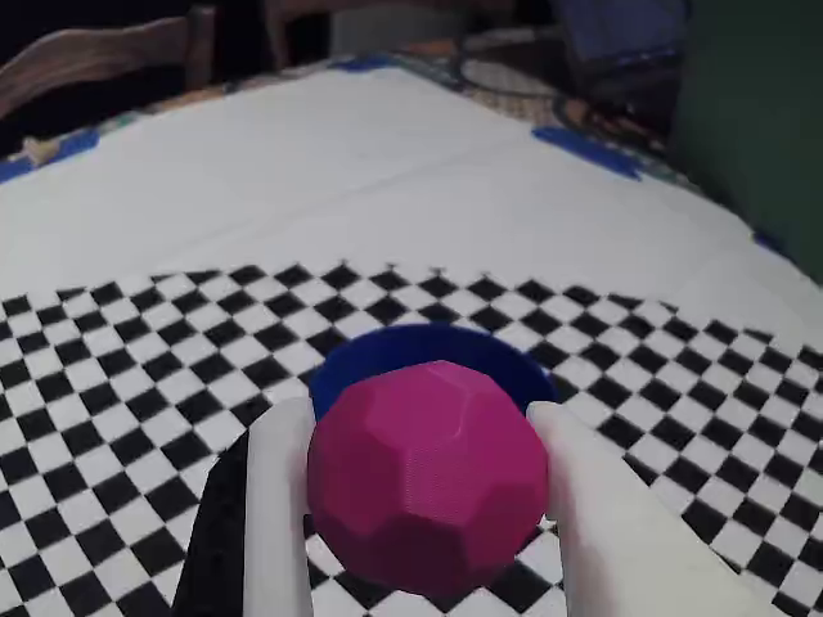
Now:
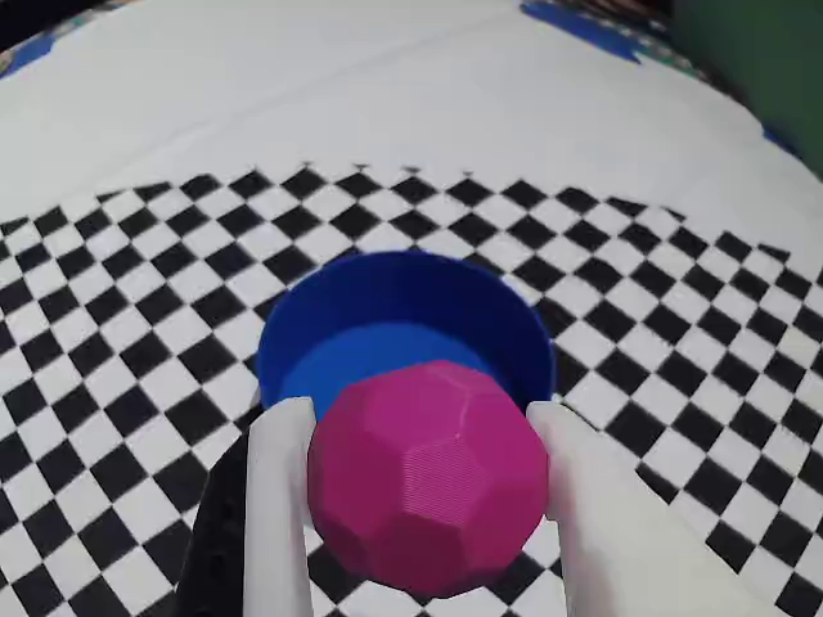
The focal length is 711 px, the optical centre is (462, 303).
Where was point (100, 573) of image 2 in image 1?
[150, 579]
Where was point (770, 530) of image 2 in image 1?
[756, 556]
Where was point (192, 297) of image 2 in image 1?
[242, 364]
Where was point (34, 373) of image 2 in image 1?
[92, 416]
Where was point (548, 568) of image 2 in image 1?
[555, 585]
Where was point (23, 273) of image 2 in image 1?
[81, 333]
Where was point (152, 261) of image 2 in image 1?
[204, 333]
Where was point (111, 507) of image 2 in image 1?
[164, 526]
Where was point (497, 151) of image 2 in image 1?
[510, 255]
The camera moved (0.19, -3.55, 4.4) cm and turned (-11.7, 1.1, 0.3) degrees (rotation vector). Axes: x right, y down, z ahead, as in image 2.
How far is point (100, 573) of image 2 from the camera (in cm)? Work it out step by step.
In image 1: (150, 579)
Lens distortion: too large to triangulate
Estimated depth ≈ 19.9 cm
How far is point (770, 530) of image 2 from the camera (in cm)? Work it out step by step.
In image 1: (756, 556)
Lens distortion: too large to triangulate
Estimated depth ≈ 24.0 cm
